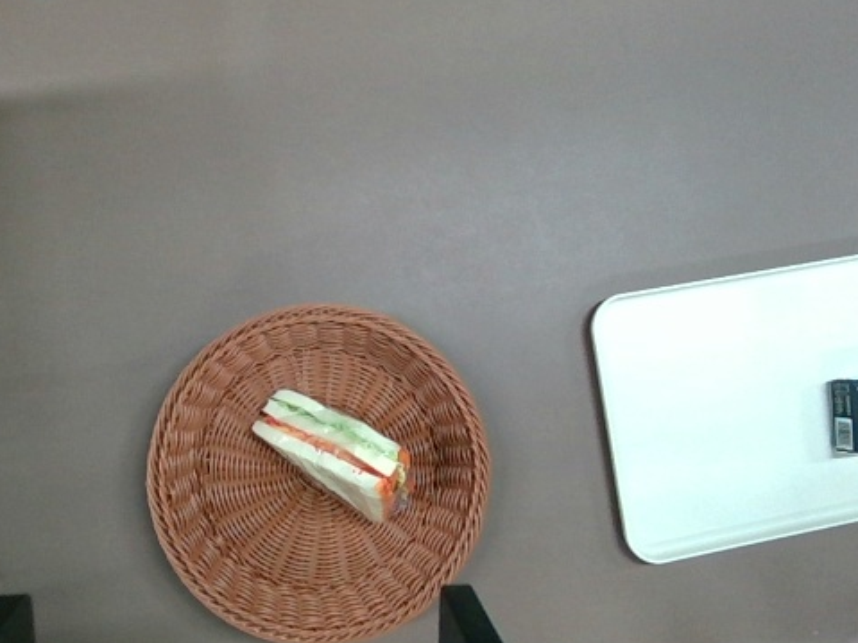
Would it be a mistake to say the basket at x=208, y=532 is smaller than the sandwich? yes
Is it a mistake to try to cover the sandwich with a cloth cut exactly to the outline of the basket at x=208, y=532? no
